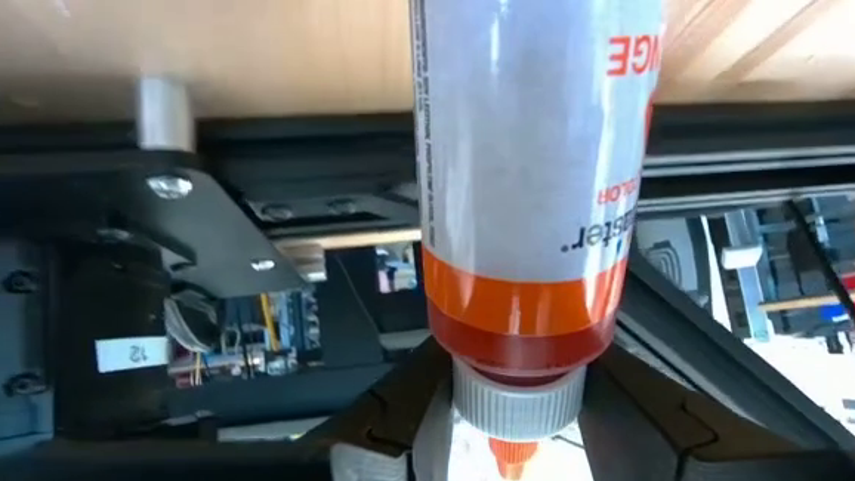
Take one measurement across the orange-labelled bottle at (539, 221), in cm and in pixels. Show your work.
Physical size: about 3.3 cm
Edge pixels: (422, 221), (633, 221)
Apparent size = 633 - 422 = 211 px
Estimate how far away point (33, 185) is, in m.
0.113
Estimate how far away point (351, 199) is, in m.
0.152
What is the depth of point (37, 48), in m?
0.103
